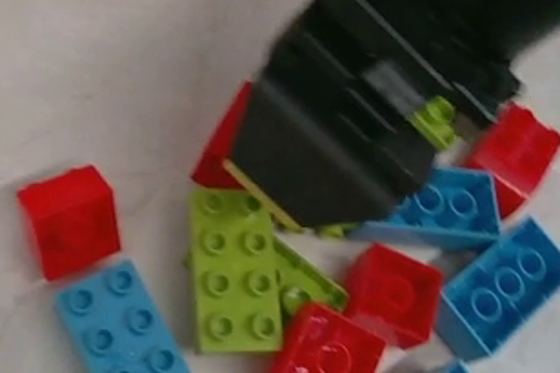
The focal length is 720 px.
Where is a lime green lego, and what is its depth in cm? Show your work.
Pixel: (235, 259)
Edge pixels: (228, 191), (241, 352)
Size in pixels = √((241 − 228)² + (352 − 191)²) = 162 px
True size ≈ 6.2 cm
Distance from the camera = focal length × true size ÷ size in pixels = 720 × 6.2 ÷ 162 = 27.6 cm
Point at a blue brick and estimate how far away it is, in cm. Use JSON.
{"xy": [137, 372], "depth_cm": 25.1}
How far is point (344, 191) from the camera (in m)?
0.223
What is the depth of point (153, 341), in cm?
25.6
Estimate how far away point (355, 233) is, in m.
0.305
